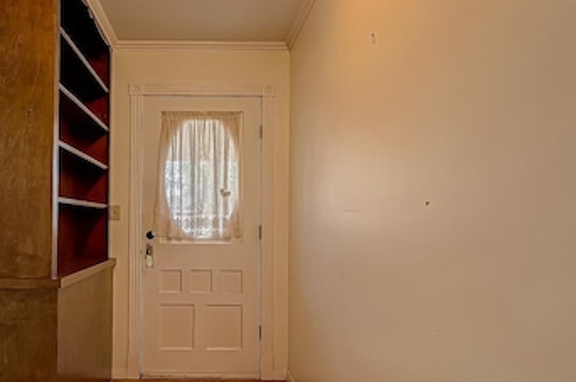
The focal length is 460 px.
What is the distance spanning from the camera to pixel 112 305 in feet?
10.6

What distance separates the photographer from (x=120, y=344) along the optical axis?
10.7ft

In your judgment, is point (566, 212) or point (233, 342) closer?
point (566, 212)

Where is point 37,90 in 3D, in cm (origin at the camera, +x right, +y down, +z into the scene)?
(-117, -47, 204)

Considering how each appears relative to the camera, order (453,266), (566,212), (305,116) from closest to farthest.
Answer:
(566,212) → (453,266) → (305,116)

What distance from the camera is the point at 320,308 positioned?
2.50m

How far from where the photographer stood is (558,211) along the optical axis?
0.89 metres

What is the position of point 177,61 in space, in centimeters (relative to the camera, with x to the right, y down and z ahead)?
(-85, -97, 346)

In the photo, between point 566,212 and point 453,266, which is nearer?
point 566,212

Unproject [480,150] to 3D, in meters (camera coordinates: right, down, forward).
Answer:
(0.42, -0.09, 1.12)

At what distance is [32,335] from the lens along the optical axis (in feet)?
6.45

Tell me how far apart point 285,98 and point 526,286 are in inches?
110

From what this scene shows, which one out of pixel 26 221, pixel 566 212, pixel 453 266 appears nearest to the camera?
pixel 566 212

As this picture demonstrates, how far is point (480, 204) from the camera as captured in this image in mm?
1114

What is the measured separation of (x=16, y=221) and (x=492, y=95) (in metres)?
1.95

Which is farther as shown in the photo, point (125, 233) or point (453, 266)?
point (125, 233)

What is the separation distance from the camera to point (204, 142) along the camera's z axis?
3.45 m

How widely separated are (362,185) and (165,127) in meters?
2.01

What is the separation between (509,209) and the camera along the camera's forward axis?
1.02 meters

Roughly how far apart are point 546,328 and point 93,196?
3.05 meters

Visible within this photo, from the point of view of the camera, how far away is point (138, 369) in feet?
10.7

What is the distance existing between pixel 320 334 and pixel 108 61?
2.42m

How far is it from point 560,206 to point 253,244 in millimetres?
2708
